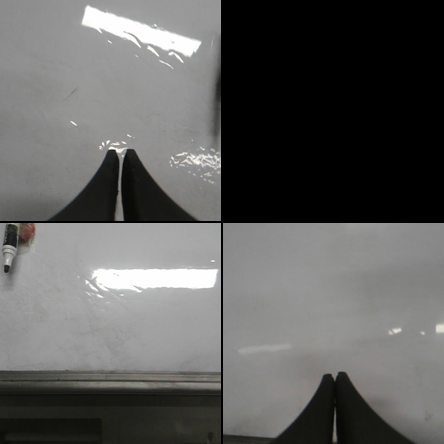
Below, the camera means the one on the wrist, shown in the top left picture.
[request] which way to nudge the arm for the board near (66, 68), left or right
[reply] left
[request] Would the gripper still be short of the board near (66, 68) after advancing 21 centimeters in the direction it points? (Y/N)
[reply] N
